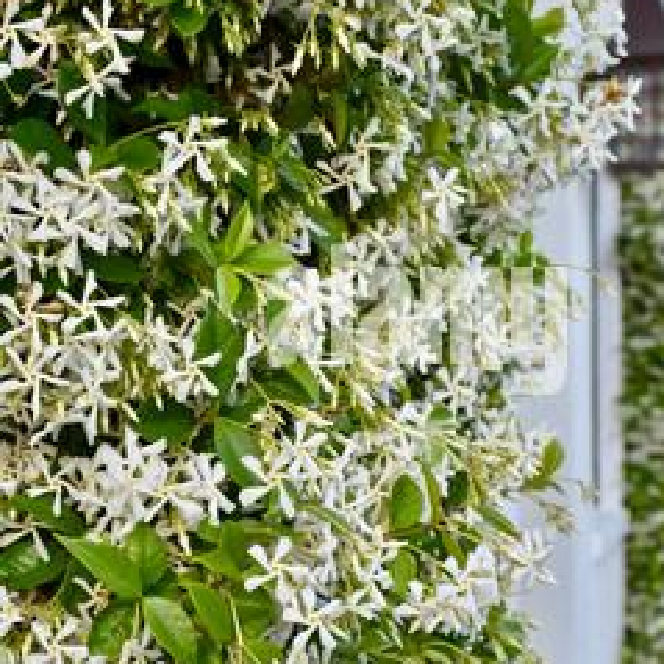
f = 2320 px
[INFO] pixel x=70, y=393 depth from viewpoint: 1.31 metres.
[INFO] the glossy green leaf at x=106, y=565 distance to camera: 1.29 metres.
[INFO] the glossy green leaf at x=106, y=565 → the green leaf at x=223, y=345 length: 0.14 metres.
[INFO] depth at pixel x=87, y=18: 1.30 metres.
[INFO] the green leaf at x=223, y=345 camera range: 1.30 metres.
